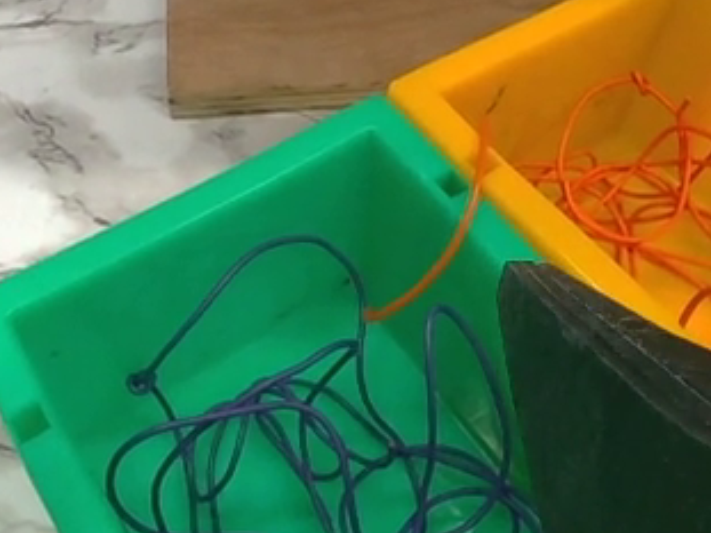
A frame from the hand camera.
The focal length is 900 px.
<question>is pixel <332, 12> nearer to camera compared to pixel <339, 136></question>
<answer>no</answer>
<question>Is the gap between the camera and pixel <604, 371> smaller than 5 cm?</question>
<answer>no</answer>
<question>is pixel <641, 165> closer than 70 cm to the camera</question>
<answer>yes</answer>
